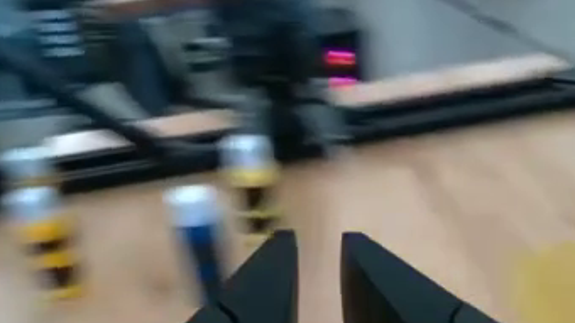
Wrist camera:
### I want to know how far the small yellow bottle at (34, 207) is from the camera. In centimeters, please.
43.9 centimeters.

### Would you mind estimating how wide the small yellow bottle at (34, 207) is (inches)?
1.4 inches.

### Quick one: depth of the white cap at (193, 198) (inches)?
15.8 inches.

